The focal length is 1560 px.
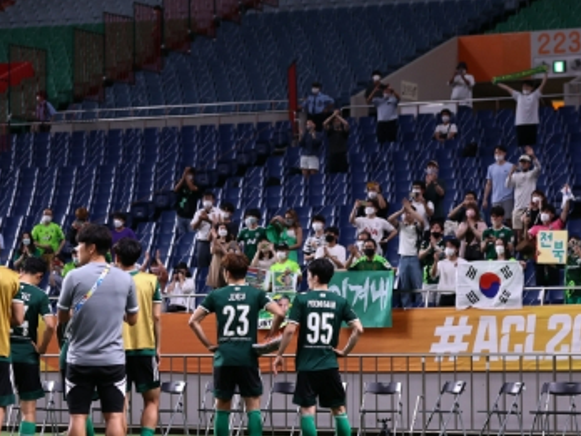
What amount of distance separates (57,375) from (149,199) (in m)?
7.60

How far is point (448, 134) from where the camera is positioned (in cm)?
2925

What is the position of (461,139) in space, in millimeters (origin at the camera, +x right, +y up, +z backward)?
(3201, 1469, -29340)

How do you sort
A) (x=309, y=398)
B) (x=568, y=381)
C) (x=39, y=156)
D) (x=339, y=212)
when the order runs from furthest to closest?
(x=39, y=156) > (x=339, y=212) > (x=568, y=381) > (x=309, y=398)

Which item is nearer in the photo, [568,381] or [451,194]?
[568,381]

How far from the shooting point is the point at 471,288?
69.4ft

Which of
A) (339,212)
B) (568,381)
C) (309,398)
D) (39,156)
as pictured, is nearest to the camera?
(309,398)

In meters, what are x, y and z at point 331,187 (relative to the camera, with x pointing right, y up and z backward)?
(0.74, 0.54, -28.17)

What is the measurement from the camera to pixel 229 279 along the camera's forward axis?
15.3 meters

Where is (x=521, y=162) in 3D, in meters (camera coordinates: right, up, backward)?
(3.62, 0.86, -24.56)

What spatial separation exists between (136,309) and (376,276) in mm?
9332

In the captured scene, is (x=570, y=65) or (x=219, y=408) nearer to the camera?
(x=219, y=408)

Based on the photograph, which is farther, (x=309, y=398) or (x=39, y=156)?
(x=39, y=156)

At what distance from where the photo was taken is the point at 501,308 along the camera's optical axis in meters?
20.9

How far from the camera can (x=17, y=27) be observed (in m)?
42.0

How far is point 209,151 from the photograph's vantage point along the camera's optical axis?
31165 millimetres

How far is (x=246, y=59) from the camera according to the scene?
36.9 m

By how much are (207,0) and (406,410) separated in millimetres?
20952

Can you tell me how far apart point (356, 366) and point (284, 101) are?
43.9 feet

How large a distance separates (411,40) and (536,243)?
48.3ft

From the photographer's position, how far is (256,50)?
37.3m

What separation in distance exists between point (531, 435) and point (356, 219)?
18.2 feet

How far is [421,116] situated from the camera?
1218 inches
